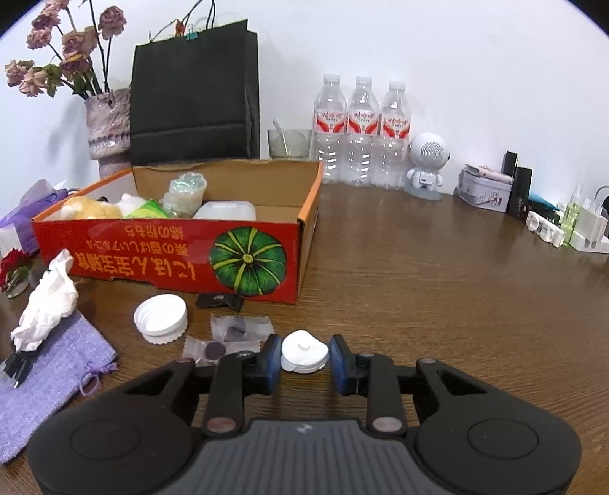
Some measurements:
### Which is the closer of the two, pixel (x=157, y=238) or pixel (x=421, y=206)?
pixel (x=157, y=238)

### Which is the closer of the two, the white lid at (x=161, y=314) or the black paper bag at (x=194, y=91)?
the white lid

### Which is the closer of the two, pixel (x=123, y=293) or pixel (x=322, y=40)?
pixel (x=123, y=293)

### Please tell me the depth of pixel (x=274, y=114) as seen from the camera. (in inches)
20.1 in

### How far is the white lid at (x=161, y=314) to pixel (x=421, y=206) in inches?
17.2 in

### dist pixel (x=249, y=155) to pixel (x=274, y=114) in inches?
5.4 in

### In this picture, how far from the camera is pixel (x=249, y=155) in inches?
17.8 in

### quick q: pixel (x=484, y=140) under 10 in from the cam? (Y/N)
N

